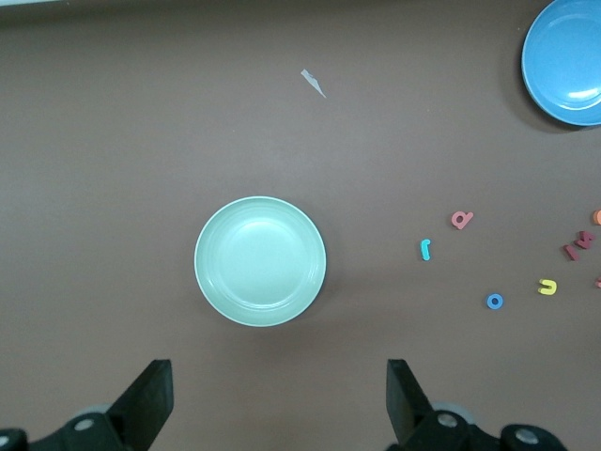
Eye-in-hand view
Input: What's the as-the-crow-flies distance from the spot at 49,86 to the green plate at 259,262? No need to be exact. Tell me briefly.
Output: 17 inches
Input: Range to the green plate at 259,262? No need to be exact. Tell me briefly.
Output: I'd say 22 inches.
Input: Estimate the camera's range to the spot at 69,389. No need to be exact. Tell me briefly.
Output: Roughly 23 inches from the viewpoint.
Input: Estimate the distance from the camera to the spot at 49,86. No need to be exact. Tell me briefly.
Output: Depth: 22 inches.
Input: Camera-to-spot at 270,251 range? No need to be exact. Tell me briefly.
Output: Roughly 22 inches from the viewpoint.
